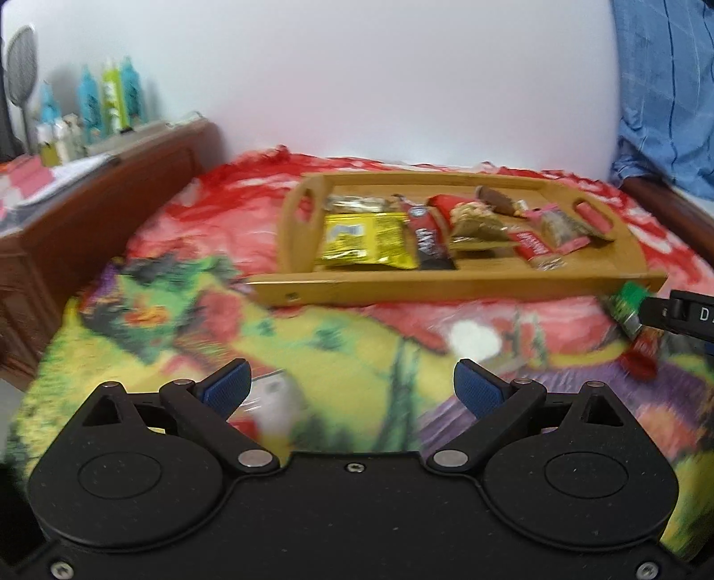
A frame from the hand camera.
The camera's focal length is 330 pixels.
**Distance, the yellow packet @ column 364, row 239 to the wooden tray @ column 455, row 279?**
roughly 89 mm

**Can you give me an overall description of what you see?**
A tray with raised ends holds an assortment of small wrapped packets, resting on a colourful patterned cloth. A few more items lie on the cloth outside it, and bottles stand on a wooden surface to the left. Your black gripper fills the bottom of the view.

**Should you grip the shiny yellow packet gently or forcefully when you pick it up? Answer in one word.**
Gently

**What's the length of the vector from the surface at column 534, row 110 to the bed @ column 313, row 339?**
roughly 683 mm

**how far is the surface at column 443, row 401 from the dark bar @ column 426, row 237 in real life**
roughly 140 mm

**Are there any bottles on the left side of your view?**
Yes, several bottles stand on the left.

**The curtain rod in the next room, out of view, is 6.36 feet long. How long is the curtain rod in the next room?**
The curtain rod in the next room is 6.36 feet long.

**From the camera, how far is the surface at column 305, row 524?**
roughly 44 mm

